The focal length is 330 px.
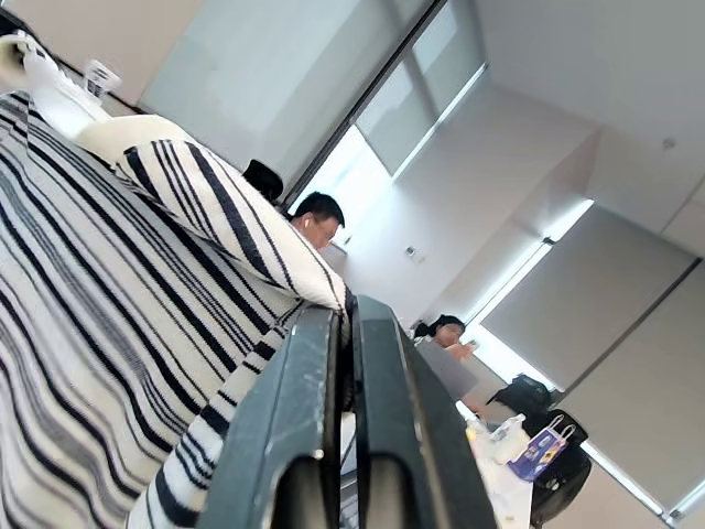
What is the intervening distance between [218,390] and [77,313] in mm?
75

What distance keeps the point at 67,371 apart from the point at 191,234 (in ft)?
0.254

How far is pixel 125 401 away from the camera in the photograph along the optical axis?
0.124 meters

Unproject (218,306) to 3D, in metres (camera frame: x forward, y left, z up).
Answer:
(0.113, 0.045, -0.008)

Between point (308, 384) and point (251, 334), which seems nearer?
point (308, 384)

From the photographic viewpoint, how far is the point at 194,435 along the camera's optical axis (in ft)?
0.316

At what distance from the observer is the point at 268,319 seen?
0.106 m

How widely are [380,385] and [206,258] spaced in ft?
0.270

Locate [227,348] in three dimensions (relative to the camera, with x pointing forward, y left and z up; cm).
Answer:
(11.1, 4.1, -2.1)

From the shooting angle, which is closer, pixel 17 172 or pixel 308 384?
pixel 308 384

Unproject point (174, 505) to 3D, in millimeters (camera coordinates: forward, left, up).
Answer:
(84, 44, -56)

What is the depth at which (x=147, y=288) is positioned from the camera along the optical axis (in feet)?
0.413

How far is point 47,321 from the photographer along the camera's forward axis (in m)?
0.136

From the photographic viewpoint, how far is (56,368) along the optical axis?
13.2 cm

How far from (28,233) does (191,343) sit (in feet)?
0.322

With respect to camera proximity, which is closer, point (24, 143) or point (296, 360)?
point (296, 360)

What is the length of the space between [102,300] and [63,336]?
23 mm

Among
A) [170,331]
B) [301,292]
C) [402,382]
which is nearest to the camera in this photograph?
[402,382]

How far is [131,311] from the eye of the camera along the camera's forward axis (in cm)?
12.7

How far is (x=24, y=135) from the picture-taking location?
15.0 cm

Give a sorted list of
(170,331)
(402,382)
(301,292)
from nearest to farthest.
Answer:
(402,382) → (301,292) → (170,331)

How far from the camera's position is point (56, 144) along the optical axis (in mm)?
145

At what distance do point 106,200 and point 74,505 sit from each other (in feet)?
0.387
